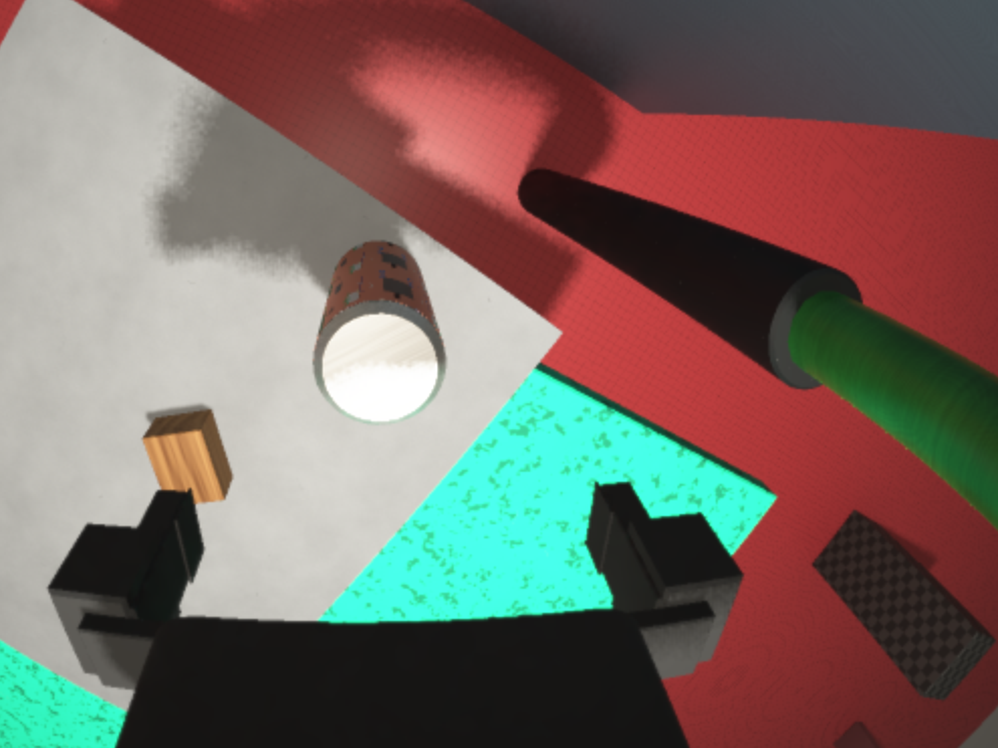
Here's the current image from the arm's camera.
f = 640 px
Q1. The can: lateral and vertical shift needed to align the TCP? [m] No need to be exact.
A1. 0.00 to the left, then 0.02 up

Q2. Along the approach direction, how far is the block past the fingertips? [m] No need to be exact.
A2. 0.19

Q3. Tell me whether the jaws would still fall short of the can once pushed 0.21 meters along their axis.
A3. nope

Q4. In the direction the fingers point, how far is the spot at (91,325) ahead of the jaws? [m] No need to be exact.
A4. 0.22

Q5. Figure out the distance from the fingertips to the spot at (373,402). [m] No need to be exact.
A5. 0.09

Q6. Right or left: which way to slide the gripper toward the block?
A6. left

